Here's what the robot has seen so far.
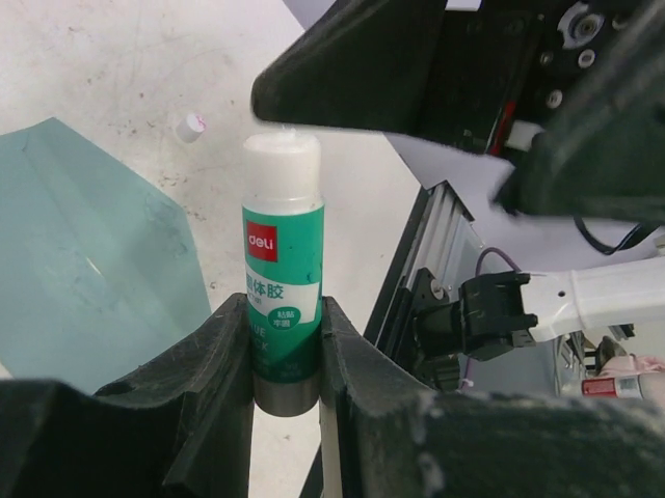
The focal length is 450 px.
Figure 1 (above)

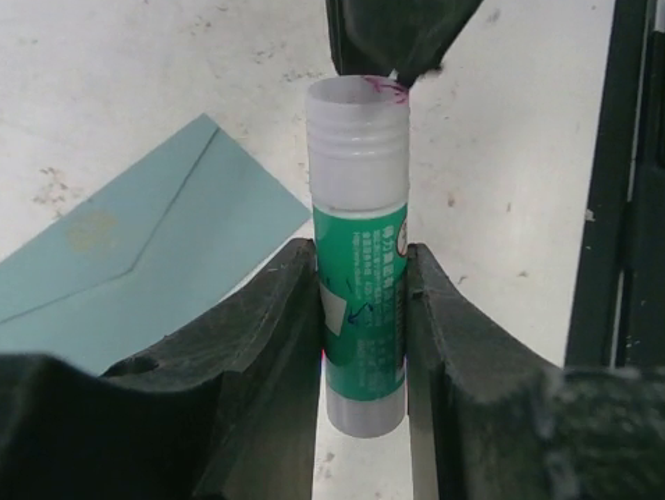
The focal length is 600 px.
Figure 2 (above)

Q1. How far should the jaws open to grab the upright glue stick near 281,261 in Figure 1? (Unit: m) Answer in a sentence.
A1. My estimate is 0.018 meters.

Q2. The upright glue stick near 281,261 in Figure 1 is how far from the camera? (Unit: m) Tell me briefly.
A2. Approximately 0.102 meters.

